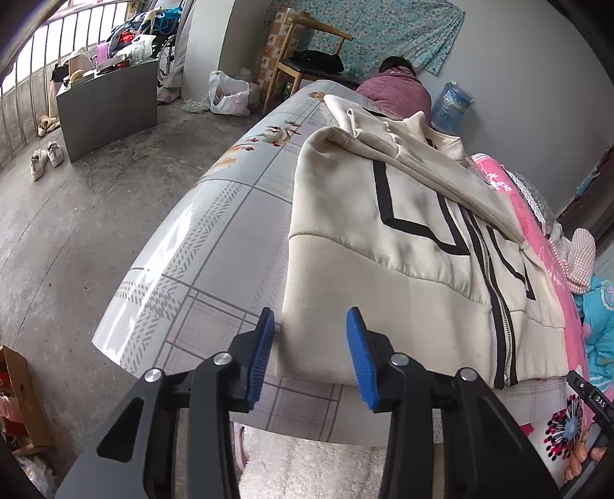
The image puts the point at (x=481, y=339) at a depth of 15 centimeters.
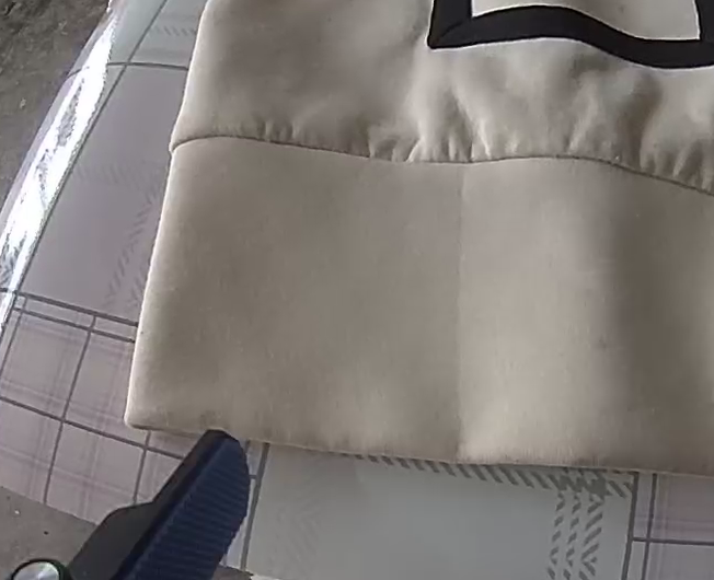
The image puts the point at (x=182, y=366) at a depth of 18 centimeters.
